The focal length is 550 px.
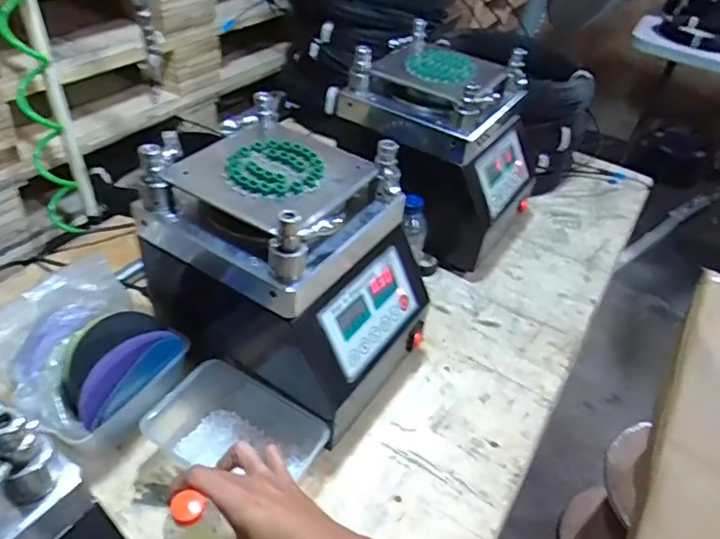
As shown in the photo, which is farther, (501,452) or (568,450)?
(568,450)

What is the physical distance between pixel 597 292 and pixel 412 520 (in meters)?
0.522

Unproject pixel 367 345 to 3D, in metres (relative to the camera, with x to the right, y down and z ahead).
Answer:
(0.009, 0.085, 0.617)

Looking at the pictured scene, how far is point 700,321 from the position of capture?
1.108 metres

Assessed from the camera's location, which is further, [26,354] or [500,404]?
[500,404]

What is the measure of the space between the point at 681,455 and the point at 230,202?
0.809 metres

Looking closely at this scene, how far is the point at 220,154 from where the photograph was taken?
0.609 metres

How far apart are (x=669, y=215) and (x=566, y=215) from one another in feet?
5.634

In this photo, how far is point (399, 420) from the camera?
698 millimetres

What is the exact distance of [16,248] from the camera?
93.7 centimetres

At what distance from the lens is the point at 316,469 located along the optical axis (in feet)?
2.063

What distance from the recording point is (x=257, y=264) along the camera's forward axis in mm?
536

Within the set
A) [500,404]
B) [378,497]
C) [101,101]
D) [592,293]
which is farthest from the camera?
[101,101]

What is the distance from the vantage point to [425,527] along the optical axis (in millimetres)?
597

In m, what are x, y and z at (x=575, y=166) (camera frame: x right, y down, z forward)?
(0.454, -0.217, 1.181)

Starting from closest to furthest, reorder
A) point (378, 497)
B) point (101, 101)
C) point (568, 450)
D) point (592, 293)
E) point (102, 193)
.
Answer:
point (378, 497)
point (592, 293)
point (102, 193)
point (101, 101)
point (568, 450)

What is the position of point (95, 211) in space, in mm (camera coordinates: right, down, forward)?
(-455, -101, 947)

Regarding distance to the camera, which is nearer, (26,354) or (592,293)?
(26,354)

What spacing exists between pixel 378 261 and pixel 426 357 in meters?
0.196

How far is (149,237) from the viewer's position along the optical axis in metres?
0.600

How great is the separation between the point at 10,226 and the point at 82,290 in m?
0.390

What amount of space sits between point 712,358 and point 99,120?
1.274 meters

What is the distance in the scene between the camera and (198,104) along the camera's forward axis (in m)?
1.194
